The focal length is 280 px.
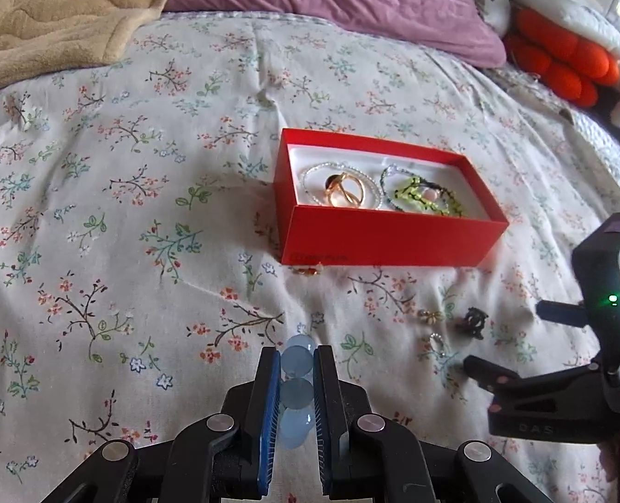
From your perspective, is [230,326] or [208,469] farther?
[230,326]

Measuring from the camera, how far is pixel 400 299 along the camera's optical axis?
246 millimetres

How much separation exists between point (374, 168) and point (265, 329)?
162 millimetres

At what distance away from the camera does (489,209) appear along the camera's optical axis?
10.49 inches

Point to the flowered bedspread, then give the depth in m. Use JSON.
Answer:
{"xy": [93, 212], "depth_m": 0.234}

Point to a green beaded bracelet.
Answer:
(425, 196)

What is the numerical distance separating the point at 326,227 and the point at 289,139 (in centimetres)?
9.2

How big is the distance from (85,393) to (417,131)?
1.417 feet

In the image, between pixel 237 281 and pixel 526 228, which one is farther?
pixel 526 228

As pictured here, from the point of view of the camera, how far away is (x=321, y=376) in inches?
3.87

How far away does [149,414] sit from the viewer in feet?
0.518

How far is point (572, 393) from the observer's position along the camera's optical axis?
136mm

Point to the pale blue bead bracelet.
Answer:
(297, 389)

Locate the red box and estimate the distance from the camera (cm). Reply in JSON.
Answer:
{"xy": [386, 239], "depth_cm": 23.8}

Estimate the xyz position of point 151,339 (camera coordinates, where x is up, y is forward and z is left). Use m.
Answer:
(-0.052, 0.184, 0.095)

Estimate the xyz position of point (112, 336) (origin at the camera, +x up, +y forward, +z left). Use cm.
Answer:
(-5.2, 17.9, 12.1)

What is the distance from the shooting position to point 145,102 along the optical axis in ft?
1.099

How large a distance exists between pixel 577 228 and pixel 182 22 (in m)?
0.663

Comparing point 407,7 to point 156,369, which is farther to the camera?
point 407,7

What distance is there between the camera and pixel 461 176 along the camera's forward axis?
0.297m

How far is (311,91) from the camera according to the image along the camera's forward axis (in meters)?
0.393
